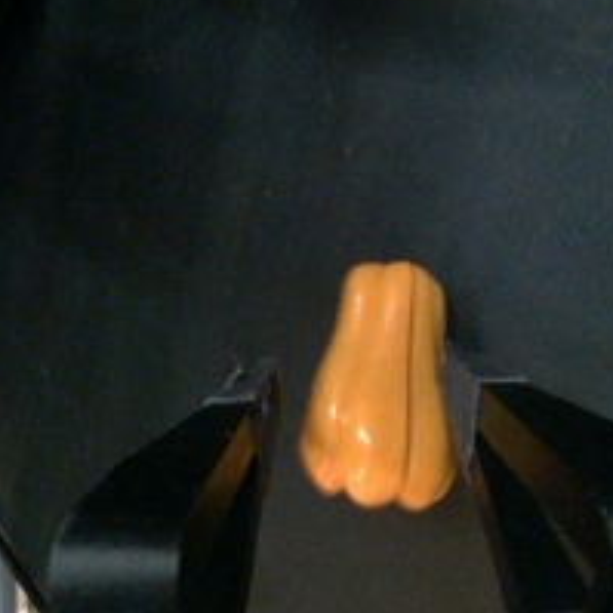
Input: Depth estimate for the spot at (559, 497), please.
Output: 0.081 meters.
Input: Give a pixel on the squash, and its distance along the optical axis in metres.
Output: (380, 386), 0.135 meters
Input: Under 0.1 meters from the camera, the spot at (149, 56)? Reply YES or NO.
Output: NO.
